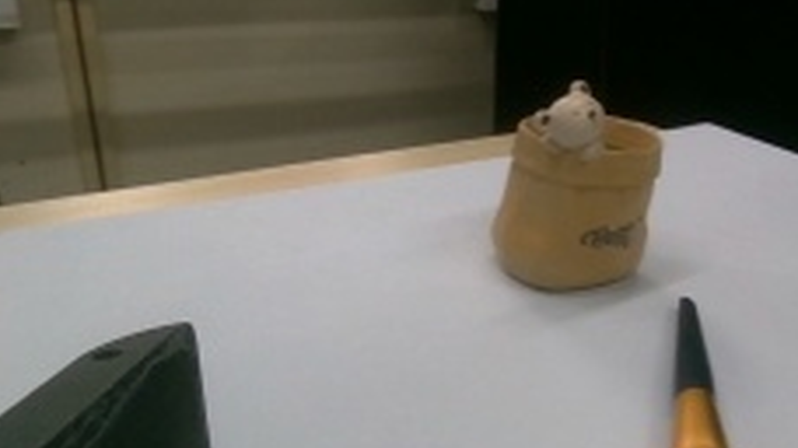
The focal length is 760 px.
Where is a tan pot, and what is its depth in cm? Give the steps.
Position in the image: (575, 201)
Opposite edges: (502, 204), (649, 204)
Span in the image = 649 - 502 = 147 px
Real span: about 7.6 cm
Distance = focal length * real span / span in the image = 760 * 7.6 / 147 = 39.3 cm
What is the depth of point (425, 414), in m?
0.296
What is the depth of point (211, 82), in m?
1.529
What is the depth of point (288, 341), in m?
0.334
